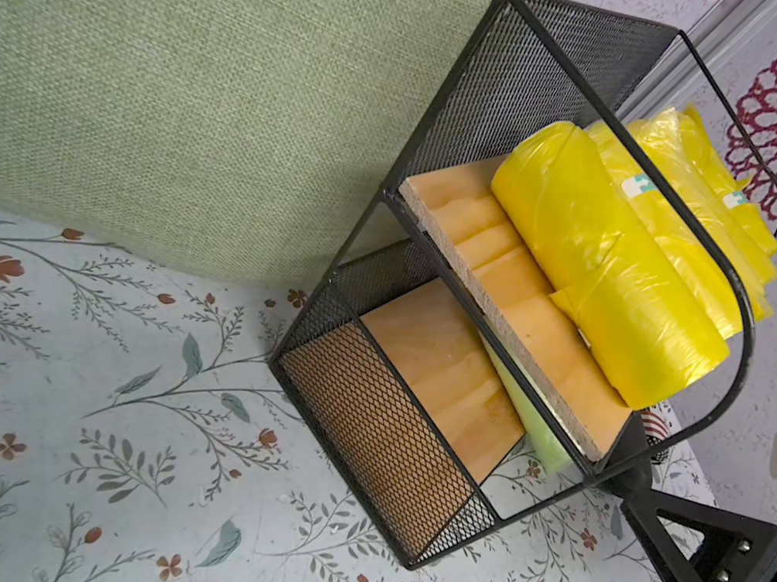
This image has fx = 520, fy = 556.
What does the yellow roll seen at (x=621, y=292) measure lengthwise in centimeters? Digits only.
13.0
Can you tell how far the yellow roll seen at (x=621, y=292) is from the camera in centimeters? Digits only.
23.7
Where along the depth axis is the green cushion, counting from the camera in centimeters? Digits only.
21.3
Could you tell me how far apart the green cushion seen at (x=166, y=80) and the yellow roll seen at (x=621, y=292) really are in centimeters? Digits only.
21.1
